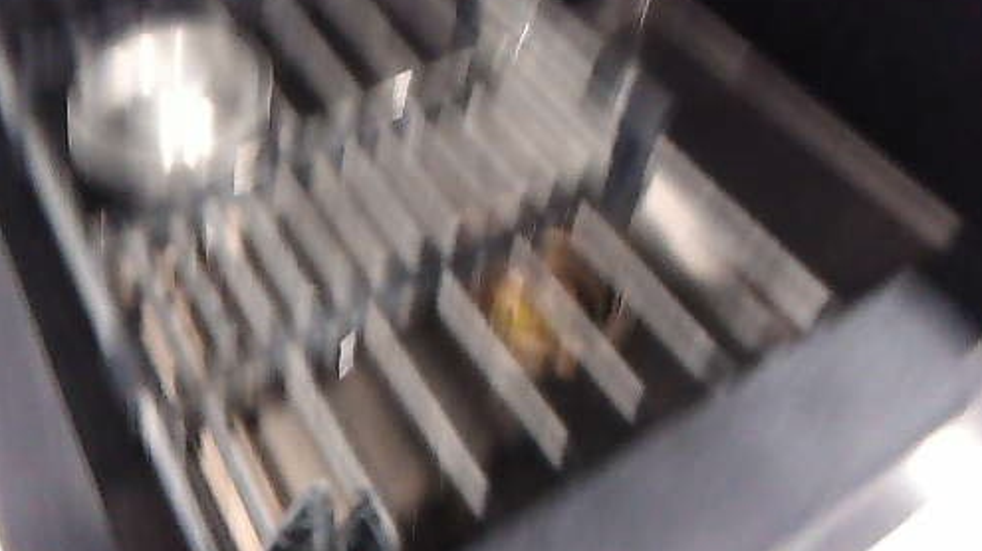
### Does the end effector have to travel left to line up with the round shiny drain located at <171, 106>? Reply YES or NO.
YES

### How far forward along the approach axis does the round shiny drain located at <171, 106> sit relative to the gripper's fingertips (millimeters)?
282 mm

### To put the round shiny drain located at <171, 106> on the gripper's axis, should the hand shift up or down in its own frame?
down

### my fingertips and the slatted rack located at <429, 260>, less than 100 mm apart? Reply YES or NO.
NO

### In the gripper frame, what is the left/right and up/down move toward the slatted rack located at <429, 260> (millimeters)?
9 mm to the right, then 124 mm down

